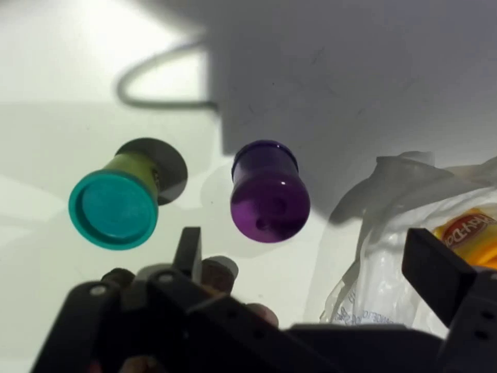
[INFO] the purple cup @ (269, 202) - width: 4 cm
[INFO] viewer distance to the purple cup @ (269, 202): 21 cm
